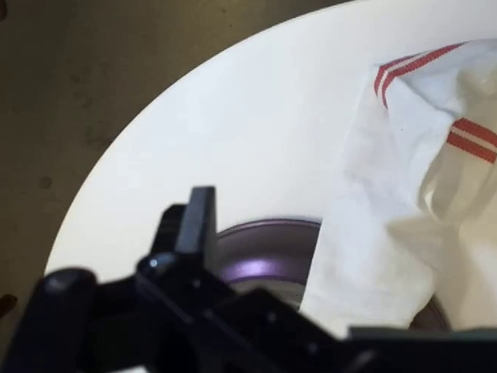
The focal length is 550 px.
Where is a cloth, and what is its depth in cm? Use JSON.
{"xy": [434, 136], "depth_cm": 42.5}
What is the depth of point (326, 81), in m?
0.523
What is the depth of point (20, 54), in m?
1.551
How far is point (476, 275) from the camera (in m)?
0.514
